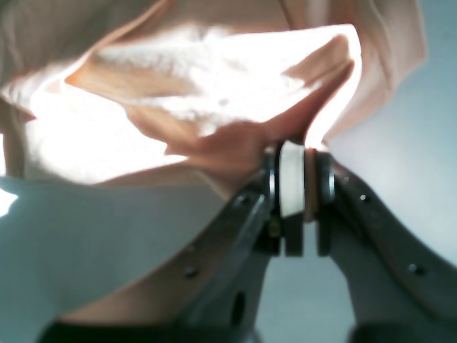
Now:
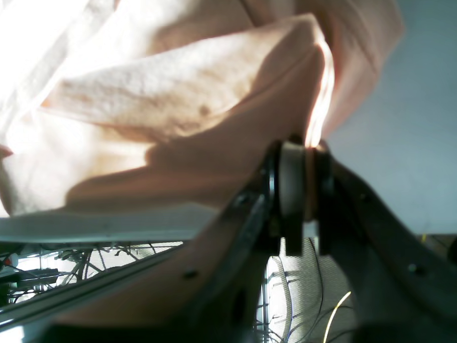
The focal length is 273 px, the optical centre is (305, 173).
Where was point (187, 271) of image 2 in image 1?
on the gripper
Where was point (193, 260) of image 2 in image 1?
on the gripper
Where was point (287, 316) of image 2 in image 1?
out of view
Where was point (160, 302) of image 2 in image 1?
on the gripper
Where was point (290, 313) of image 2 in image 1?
out of view
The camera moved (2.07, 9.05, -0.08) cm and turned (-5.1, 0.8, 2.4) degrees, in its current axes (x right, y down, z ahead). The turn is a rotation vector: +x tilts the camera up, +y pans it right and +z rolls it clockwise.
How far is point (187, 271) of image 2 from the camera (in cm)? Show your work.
Match in image 1: it moves with the camera, so can't triangulate
Estimated depth: about 5.8 cm
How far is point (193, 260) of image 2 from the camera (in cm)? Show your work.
Match in image 1: it moves with the camera, so can't triangulate
Estimated depth: about 6.1 cm
